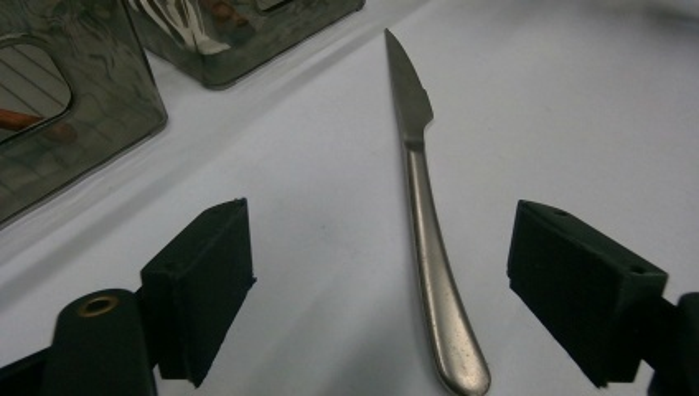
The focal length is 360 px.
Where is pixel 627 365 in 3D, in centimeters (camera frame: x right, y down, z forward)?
(5.1, 3.1, 6.5)

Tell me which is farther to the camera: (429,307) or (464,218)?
(464,218)

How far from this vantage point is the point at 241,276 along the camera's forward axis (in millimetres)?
89

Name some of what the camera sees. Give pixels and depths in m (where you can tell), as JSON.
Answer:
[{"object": "smoky clear plastic bins", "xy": [73, 124]}, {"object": "long steel table knife", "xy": [429, 248], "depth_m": 0.150}]

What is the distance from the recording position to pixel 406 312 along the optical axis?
136 millimetres

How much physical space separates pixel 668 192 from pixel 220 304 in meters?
0.231

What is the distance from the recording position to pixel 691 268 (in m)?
0.164

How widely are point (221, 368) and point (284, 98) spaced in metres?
0.141

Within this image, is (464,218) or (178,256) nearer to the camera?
(178,256)

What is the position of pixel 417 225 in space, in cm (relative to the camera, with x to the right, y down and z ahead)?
(3.0, 1.2, 15.6)

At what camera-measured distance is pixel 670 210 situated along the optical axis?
7.23 inches

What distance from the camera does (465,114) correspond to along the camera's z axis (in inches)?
8.31

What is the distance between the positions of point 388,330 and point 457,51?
203 millimetres

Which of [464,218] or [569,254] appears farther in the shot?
[464,218]

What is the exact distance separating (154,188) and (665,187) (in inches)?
10.27

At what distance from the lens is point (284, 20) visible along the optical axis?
20.9 cm

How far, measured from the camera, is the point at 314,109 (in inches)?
7.86

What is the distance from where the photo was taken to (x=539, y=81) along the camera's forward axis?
0.240 metres
